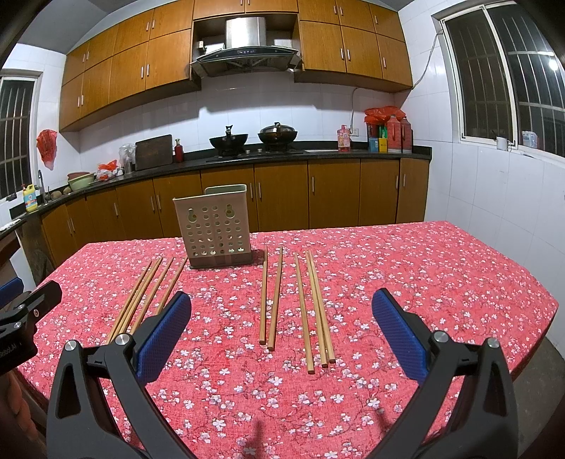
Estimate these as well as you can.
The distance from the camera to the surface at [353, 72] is 142 centimeters.
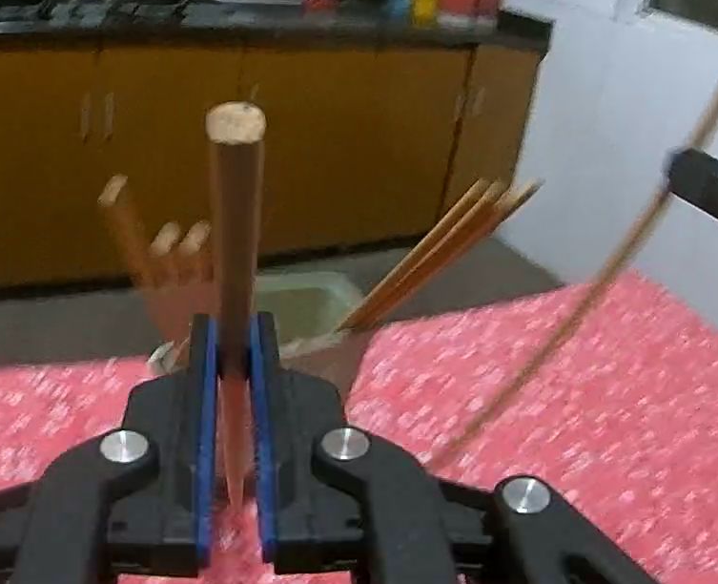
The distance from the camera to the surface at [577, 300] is 75 centimeters.
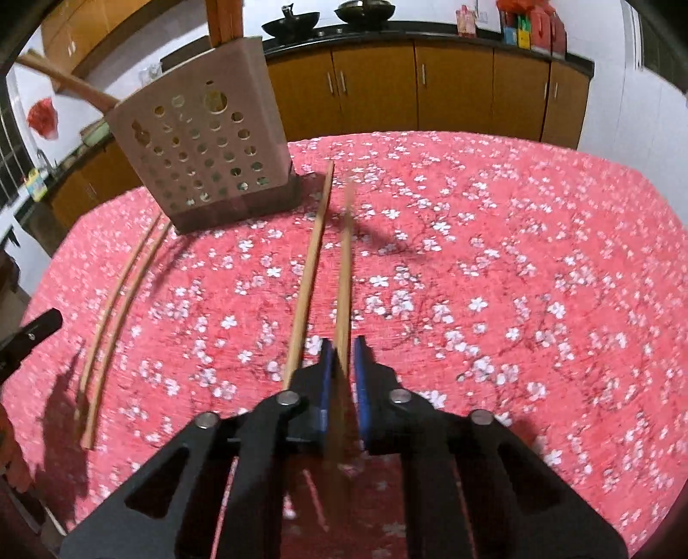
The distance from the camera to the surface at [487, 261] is 15 centimeters.
